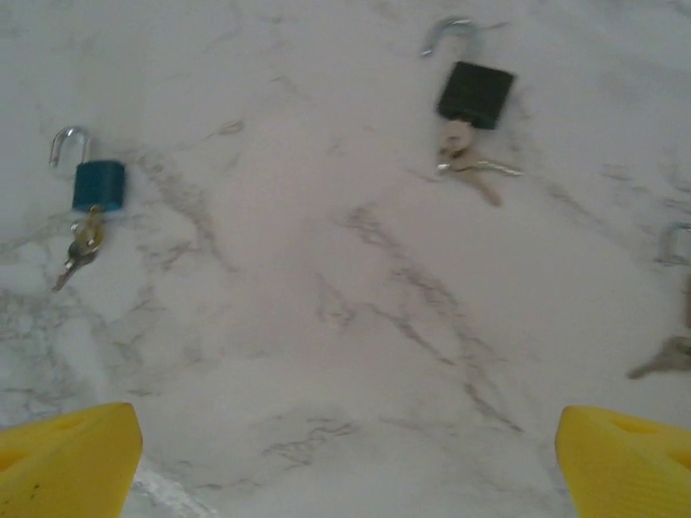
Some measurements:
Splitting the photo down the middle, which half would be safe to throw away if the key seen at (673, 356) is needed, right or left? Left
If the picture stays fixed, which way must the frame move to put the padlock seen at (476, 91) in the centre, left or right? Right
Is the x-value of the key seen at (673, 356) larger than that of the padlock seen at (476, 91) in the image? Yes
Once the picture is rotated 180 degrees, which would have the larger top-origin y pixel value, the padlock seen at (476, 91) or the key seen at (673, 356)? The padlock
